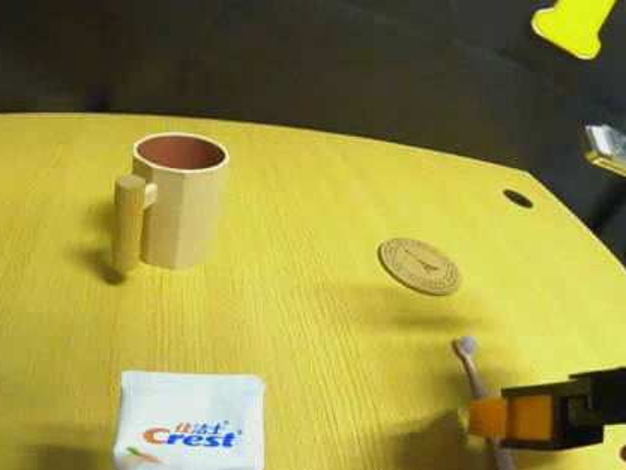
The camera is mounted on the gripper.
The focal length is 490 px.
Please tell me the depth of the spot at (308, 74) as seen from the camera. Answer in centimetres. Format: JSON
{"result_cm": 63.7}
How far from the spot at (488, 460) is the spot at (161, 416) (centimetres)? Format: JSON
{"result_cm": 28.2}
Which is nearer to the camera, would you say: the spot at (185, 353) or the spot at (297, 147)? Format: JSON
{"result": "spot at (185, 353)"}
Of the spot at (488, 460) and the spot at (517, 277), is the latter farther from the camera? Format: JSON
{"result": true}
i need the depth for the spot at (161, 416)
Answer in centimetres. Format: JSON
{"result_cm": 12.4}
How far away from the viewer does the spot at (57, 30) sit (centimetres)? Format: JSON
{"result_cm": 50.0}
